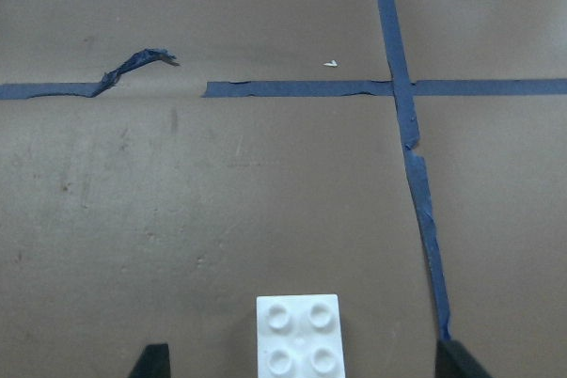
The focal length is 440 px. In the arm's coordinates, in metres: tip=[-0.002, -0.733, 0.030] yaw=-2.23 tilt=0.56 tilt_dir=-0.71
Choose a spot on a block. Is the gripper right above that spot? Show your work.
Block: at (300, 348)
Spot straight below the gripper: (300, 353)
Error right in the image: about 0.000 m
Error up in the image: about 0.002 m
Image right, in the arm's axes = (cos(yaw), sin(yaw)) = (cos(-2.23), sin(-2.23)) = (-0.612, -0.790)
Image up, in the arm's axes = (-sin(yaw), cos(yaw)) = (0.790, -0.612)
Move = error right * image right + error up * image up = 0.000 * (-0.612, -0.790) + 0.002 * (0.790, -0.612) = (0.002, -0.001) m
Goal = tip + move = (-0.002, -0.733) + (0.002, -0.001) = (0.000, -0.734) m
Distance to move = sqrt(0.002^2 + (-0.001)^2) = 0.002 m
Lined up (within 0.02 m)? 0.002 < 0.02, so yes
